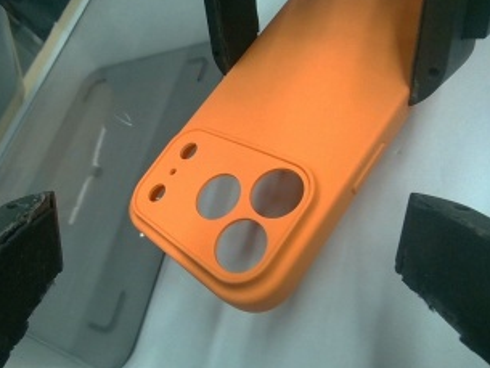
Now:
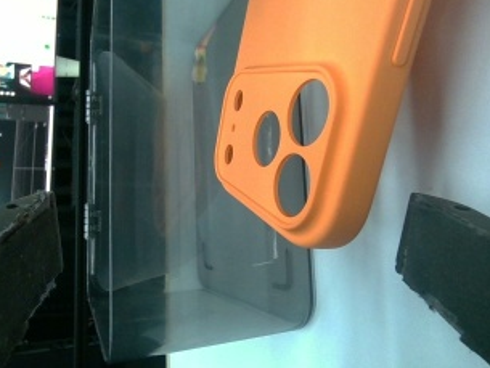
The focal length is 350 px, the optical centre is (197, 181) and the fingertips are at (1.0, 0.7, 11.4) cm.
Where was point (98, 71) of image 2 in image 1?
out of view
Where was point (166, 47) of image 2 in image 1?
[58, 38]
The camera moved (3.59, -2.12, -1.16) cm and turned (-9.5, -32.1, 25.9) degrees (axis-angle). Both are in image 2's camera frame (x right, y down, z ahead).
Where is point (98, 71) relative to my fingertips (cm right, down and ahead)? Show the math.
In image 1: out of view, so can't triangulate
Depth ≈ 31.9 cm
Right of the camera = (x − centre x) × depth ÷ focal length = (98 − 197) × 31.9 ÷ 350 = -9.0 cm
Down from the camera = (y − centre y) × depth ÷ focal length = (71 − 181) × 31.9 ÷ 350 = -10.0 cm
From the fingertips = (right, down, depth) − fingertips = (-9.0, -10.0, 31.9) − (1.0, 0.7, 11.4) = (-10.0, -10.7, 20.5) cm
Between the fingers? no
